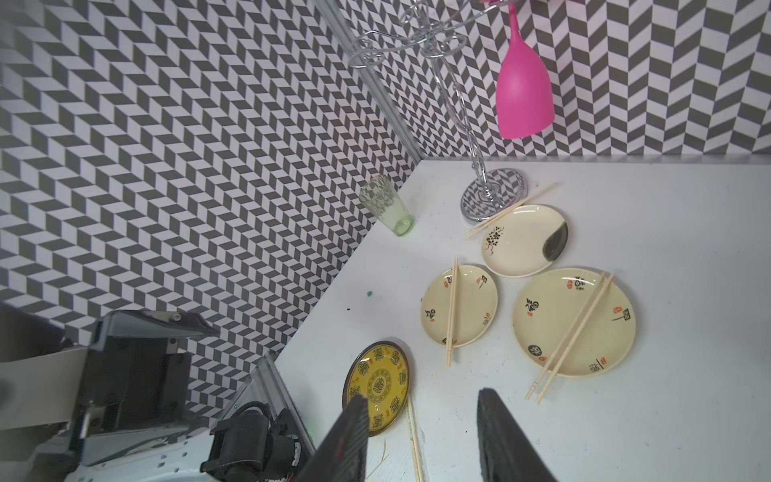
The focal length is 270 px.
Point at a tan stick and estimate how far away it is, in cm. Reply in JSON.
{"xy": [608, 282], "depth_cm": 37.4}
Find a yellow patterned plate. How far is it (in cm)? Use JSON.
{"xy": [378, 374], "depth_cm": 49.6}
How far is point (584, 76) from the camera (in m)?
0.42
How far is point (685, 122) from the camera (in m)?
0.38
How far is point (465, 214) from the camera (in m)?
0.60
